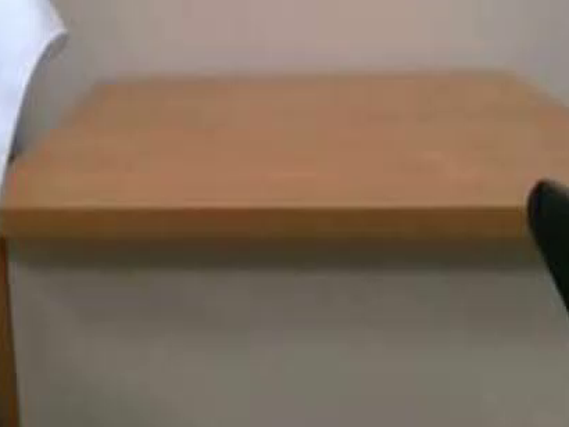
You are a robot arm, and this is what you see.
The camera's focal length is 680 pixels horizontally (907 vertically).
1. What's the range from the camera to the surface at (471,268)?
38.0cm
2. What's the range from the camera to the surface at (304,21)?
68.8cm
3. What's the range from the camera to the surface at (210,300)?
38.0cm
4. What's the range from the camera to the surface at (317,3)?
68.4cm
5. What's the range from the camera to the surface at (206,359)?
39.0cm
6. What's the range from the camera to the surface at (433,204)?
35.5cm
